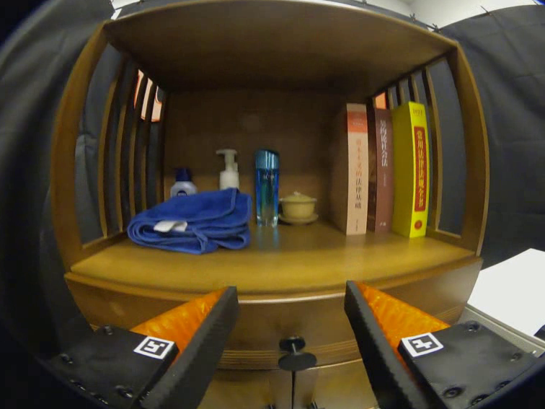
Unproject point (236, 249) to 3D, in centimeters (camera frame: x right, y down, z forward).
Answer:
(-5.5, 7.8, 34.4)

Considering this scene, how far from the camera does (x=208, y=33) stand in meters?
0.260

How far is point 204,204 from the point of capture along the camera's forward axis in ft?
1.215

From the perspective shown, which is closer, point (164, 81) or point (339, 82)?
point (164, 81)

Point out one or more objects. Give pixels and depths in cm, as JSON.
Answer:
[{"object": "cabinet", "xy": [469, 164], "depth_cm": 25.7}, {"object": "drawer", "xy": [282, 325], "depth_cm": 20.5}, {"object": "small white bottle", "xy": [184, 183], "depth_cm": 51.4}, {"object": "folded blue towel", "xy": [196, 221], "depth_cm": 33.5}, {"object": "pump bottle", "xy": [228, 171], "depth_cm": 52.9}, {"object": "tall blue bottle", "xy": [266, 187], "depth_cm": 52.0}]

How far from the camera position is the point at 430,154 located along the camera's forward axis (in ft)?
1.177

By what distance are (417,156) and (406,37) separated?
245 millimetres

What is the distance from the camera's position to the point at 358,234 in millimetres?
421

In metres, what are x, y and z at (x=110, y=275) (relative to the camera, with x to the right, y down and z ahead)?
(-0.193, 0.099, 0.219)

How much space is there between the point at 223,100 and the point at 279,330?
1.880ft

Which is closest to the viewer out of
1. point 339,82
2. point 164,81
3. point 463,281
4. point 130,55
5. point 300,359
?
point 300,359

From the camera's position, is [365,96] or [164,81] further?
[365,96]

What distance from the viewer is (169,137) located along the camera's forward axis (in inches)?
21.13

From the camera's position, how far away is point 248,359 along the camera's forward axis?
0.209m

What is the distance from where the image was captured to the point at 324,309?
20.6cm

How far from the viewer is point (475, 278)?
229 millimetres

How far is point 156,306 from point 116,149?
29.4 cm

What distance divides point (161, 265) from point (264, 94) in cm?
51.2
